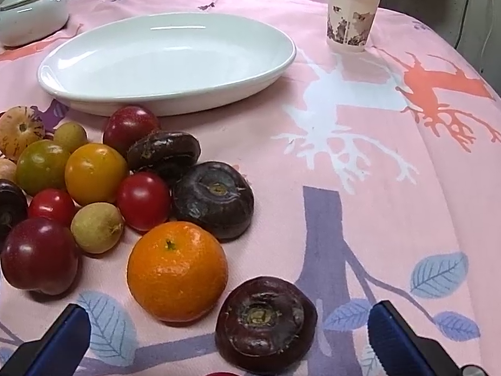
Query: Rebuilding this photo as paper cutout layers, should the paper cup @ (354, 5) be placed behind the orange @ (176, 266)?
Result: yes
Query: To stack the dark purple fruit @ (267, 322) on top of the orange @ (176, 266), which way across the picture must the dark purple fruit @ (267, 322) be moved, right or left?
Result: left
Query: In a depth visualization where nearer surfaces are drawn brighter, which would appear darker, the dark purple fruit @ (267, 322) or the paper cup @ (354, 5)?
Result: the paper cup
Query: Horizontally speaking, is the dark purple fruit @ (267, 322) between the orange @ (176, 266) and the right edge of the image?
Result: yes
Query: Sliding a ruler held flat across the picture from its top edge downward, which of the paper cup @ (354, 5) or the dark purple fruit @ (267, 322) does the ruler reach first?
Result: the paper cup
